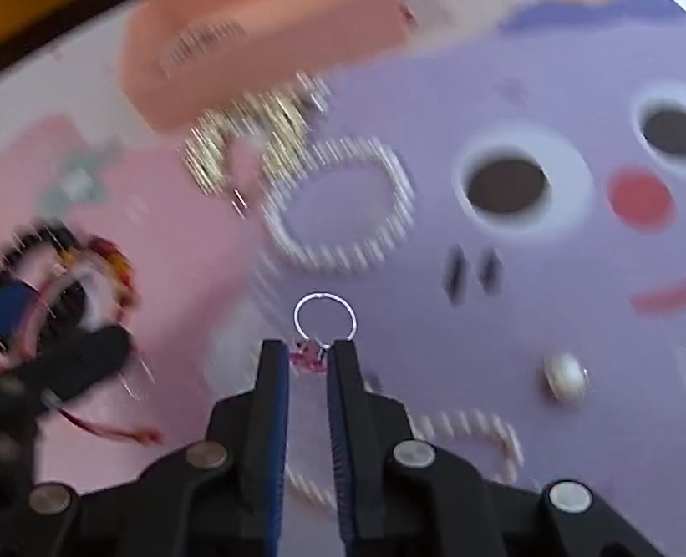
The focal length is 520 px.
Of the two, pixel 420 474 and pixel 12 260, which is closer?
pixel 420 474

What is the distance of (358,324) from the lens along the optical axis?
219mm

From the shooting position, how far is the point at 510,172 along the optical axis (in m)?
0.234

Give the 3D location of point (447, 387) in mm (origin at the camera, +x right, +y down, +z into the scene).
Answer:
(41, 43, 197)

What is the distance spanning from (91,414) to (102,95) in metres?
0.260

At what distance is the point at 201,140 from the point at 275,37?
0.075m

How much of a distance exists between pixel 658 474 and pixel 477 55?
24.1 centimetres

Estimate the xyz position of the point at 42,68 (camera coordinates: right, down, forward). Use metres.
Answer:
(-0.304, -0.207, 0.421)

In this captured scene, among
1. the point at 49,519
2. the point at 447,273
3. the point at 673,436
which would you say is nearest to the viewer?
the point at 49,519

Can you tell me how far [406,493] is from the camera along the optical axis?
0.078 m

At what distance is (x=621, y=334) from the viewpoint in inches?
7.35

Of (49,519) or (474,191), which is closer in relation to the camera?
(49,519)

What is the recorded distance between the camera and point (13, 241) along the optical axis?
0.305m

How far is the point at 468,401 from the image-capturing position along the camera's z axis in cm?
19.2

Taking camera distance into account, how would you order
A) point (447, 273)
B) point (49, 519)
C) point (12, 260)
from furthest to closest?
point (12, 260)
point (447, 273)
point (49, 519)

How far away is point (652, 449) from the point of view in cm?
16.3

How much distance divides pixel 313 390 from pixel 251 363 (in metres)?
0.032

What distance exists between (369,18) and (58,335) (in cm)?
25.5

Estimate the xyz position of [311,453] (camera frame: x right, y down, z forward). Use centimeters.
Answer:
(-1.2, 7.1, 19.8)

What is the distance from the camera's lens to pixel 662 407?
169 millimetres

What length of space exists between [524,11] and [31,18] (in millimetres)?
921

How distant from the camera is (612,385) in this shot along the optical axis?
7.05 inches

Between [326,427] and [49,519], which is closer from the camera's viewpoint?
[49,519]
